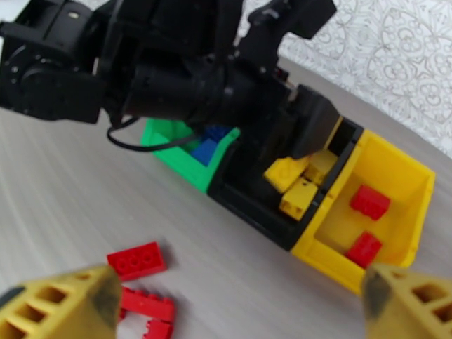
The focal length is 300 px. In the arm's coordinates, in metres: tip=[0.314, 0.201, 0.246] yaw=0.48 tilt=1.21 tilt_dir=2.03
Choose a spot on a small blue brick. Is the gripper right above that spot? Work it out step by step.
Small blue brick: pixel (203, 154)
Where the gripper would land: (236, 333)
Offset right in the image ~ -0.046 m
Offset up in the image ~ 0.217 m
Image right, in the arm's axes = (cos(yaw), sin(yaw)) = (cos(0.48), sin(0.48)) = (0.887, 0.462)
Image up, in the arm's axes = (-sin(yaw), cos(yaw)) = (-0.462, 0.887)
Move = offset right * image right + offset up * image up = -0.046 * (0.887, 0.462) + 0.217 * (-0.462, 0.887) = (-0.141, 0.171) m
Goal = tip + move = (0.314, 0.201) + (-0.141, 0.171) = (0.173, 0.372) m
Distance to move = sqrt((-0.141)**2 + 0.171**2) = 0.222 m
Lined up (within 0.02 m)? 0.222 >= 0.02, so no
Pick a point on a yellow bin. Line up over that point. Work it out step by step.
Yellow bin: pixel (376, 163)
Where the gripper would land: (236, 333)
Offset right in the image ~ 0.187 m
Offset up in the image ~ 0.201 m
Image right, in the arm's axes = (cos(yaw), sin(yaw)) = (cos(0.48), sin(0.48)) = (0.887, 0.462)
Image up, in the arm's axes = (-sin(yaw), cos(yaw)) = (-0.462, 0.887)
Move = offset right * image right + offset up * image up = 0.187 * (0.887, 0.462) + 0.201 * (-0.462, 0.887) = (0.073, 0.265) m
Goal = tip + move = (0.314, 0.201) + (0.073, 0.265) = (0.387, 0.466) m
Distance to move = sqrt(0.073**2 + 0.265**2) = 0.275 m
Lined up before the move (within 0.02 m)? 0.275 >= 0.02, so no
